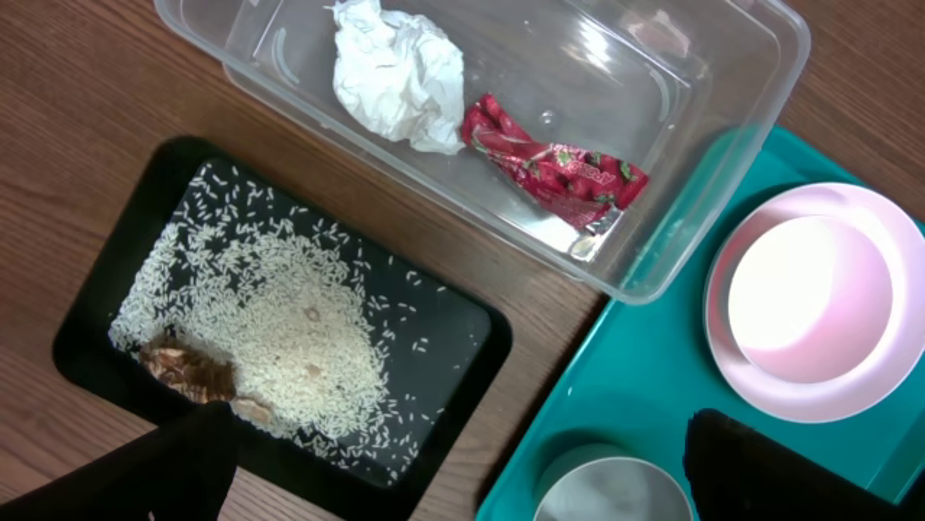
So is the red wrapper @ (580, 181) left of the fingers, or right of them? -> right
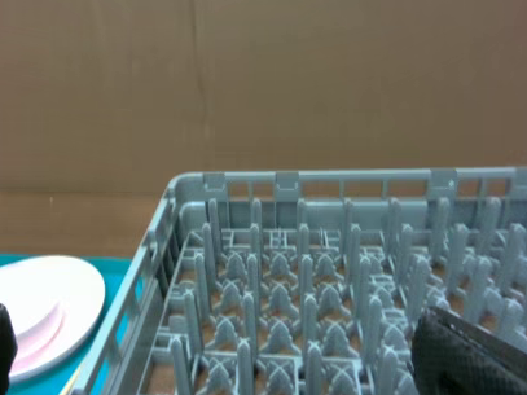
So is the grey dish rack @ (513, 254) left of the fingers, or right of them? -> right
